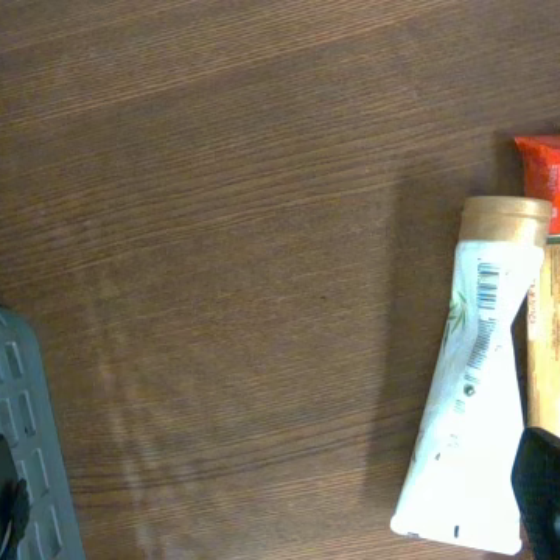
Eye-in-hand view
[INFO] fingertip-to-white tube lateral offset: 0.117m to the right
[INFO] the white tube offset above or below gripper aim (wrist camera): 0.188m down
